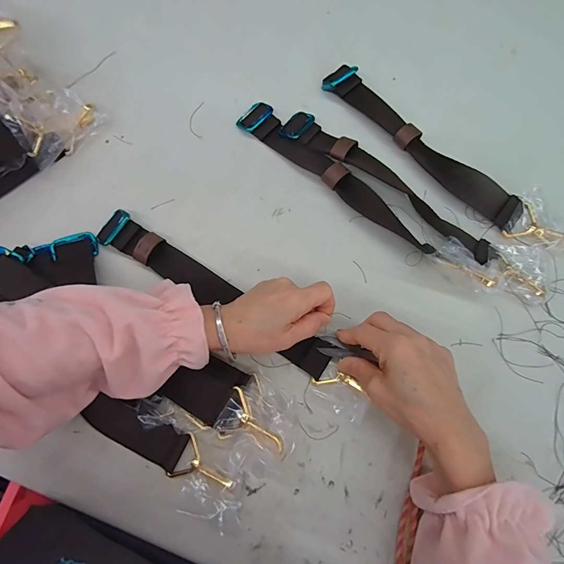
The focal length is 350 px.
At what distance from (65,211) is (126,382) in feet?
0.772

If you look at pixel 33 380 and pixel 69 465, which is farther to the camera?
pixel 69 465

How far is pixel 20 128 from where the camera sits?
1.190 feet

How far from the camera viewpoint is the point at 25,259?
0.351 meters

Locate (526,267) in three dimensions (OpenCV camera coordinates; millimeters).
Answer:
(241, -15, 341)

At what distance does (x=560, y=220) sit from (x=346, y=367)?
0.925 feet

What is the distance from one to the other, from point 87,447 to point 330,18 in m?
0.586

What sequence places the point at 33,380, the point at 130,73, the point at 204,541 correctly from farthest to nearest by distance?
the point at 130,73 > the point at 204,541 > the point at 33,380

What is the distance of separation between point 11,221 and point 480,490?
51.5cm

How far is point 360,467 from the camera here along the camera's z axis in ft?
1.042

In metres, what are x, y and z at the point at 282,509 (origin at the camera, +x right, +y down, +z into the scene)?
(0.001, 0.202, 0.308)

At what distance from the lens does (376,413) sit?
12.86 inches

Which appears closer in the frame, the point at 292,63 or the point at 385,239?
the point at 385,239

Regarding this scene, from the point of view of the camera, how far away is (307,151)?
0.403 meters

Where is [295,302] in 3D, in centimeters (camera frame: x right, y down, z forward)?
(1.2, 1.7, 29.1)

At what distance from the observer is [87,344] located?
9.83 inches

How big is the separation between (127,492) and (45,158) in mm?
365

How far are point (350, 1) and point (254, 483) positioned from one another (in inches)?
23.56

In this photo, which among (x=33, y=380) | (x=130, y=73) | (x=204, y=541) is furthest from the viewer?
(x=130, y=73)

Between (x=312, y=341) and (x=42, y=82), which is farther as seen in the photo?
(x=42, y=82)

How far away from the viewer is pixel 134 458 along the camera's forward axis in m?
0.324

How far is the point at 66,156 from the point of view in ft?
1.361

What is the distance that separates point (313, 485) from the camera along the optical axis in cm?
31.3
